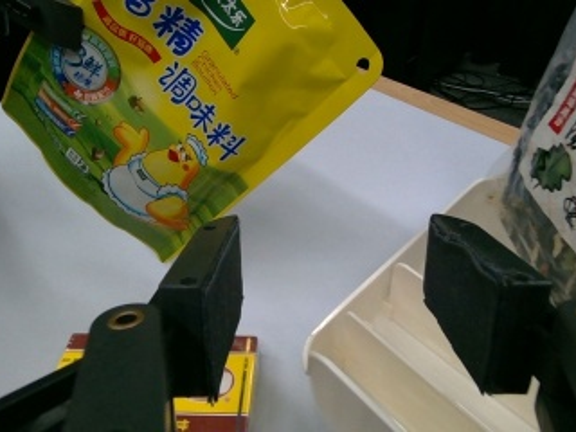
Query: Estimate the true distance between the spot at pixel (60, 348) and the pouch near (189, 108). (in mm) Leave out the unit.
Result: 189
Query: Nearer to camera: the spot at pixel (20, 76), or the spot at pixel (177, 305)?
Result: spot at pixel (177, 305)
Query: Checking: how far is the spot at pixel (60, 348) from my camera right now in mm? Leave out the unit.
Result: 270
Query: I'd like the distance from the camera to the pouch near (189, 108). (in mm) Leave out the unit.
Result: 215
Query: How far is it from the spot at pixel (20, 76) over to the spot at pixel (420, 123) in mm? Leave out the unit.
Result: 384
